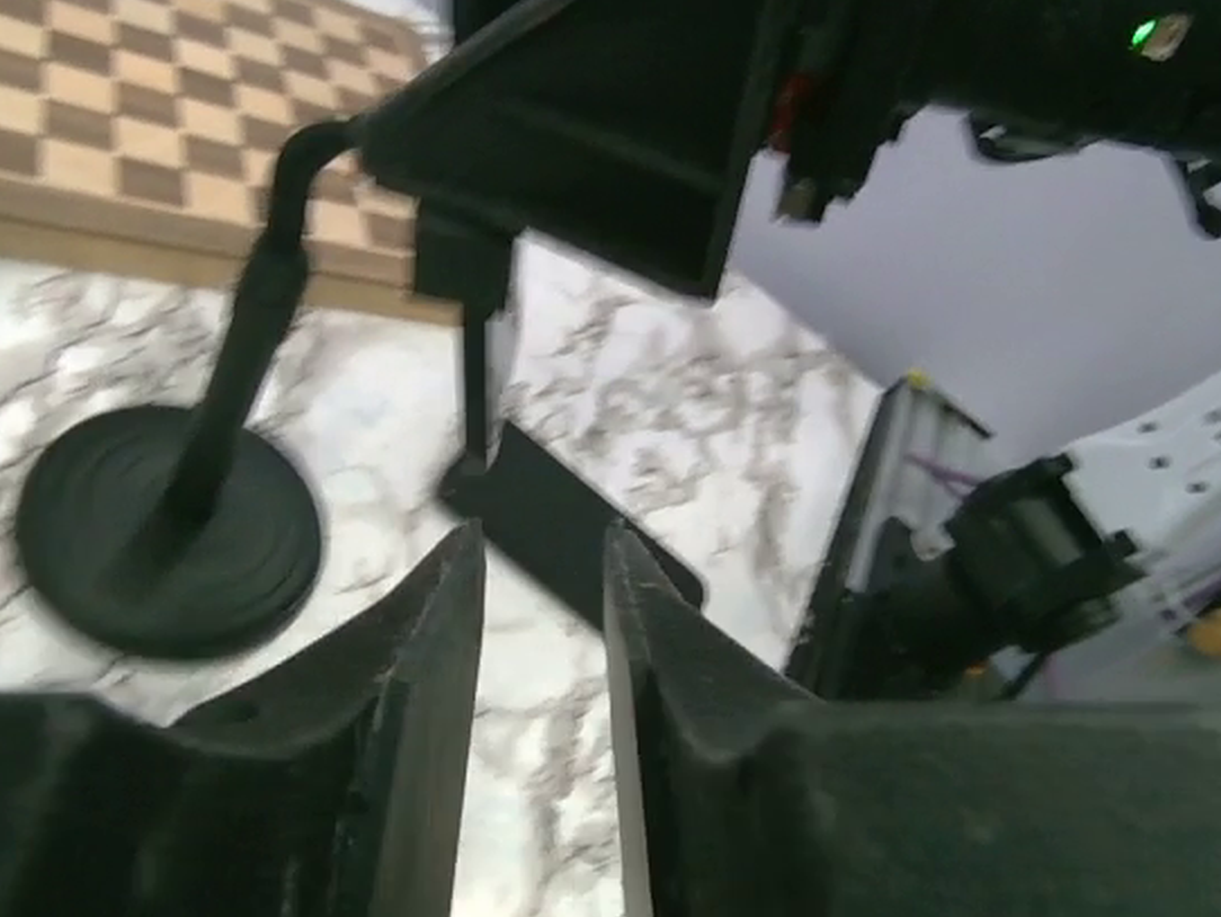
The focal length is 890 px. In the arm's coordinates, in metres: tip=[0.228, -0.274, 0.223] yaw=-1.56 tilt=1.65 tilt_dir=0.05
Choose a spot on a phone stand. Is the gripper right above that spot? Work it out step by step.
Phone stand: pixel (172, 532)
Spot straight below the gripper: (243, 906)
Offset right in the image ≈ -0.061 m
Offset up in the image ≈ 0.117 m
Image right, in the arm's axes = (cos(yaw), sin(yaw)) = (cos(-1.56), sin(-1.56)) = (0.011, -1.000)
Image up, in the arm's axes = (-sin(yaw), cos(yaw)) = (1.000, 0.011)
Move = offset right × image right + offset up × image up = -0.061 × (0.011, -1.000) + 0.117 × (1.000, 0.011) = (0.116, 0.062) m
Goal = tip + move = (0.228, -0.274) + (0.116, 0.062) = (0.344, -0.212) m
Length of the move = √(0.116² + 0.062²) = 0.132 m
Lined up (within 0.02 m)? 0.132 ≥ 0.02, so no
